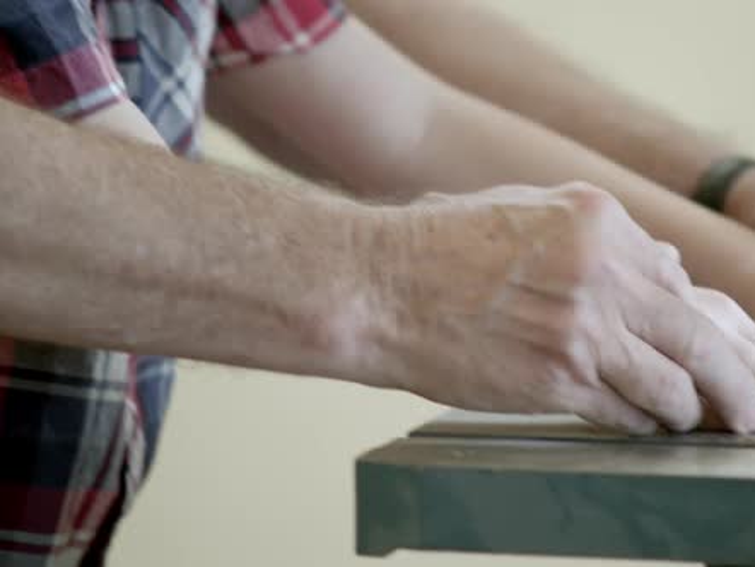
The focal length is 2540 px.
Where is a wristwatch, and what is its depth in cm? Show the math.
Position in the image: (721, 180)
Opposite edges: (697, 202), (752, 157)
Apparent size = √((752 − 697)² + (202 − 157)²) = 71 px
Actual size ≈ 3.8 cm
Depth = focal length × actual size ÷ apparent size = 2540 × 3.8 ÷ 71 = 135.9 cm
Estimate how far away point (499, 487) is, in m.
0.910
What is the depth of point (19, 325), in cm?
93.1
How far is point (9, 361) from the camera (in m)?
1.079
